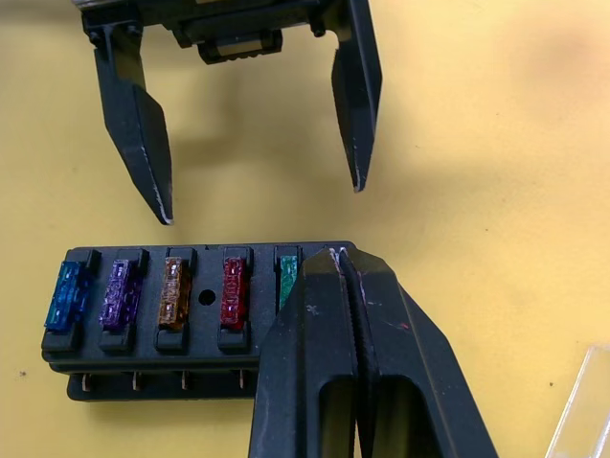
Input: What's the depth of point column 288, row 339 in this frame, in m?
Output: 0.065 m, roughly.
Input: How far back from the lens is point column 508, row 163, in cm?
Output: Looks like 18.5 cm.
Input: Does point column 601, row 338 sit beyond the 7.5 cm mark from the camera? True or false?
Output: True.
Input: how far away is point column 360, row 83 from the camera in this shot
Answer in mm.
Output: The camera is 137 mm from point column 360, row 83.
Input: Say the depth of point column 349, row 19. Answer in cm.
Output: 13.6 cm.
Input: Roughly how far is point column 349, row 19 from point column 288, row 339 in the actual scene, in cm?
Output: It's about 12.1 cm.
